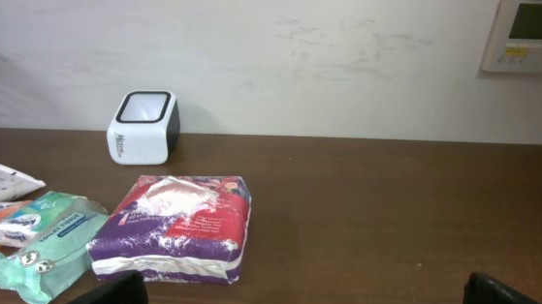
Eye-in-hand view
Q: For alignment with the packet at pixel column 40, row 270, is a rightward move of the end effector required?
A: No.
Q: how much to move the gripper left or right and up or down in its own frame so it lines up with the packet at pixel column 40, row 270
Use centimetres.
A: 22.4cm left / 11.5cm down.
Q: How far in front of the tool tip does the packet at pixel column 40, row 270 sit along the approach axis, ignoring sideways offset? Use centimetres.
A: 13.4cm.
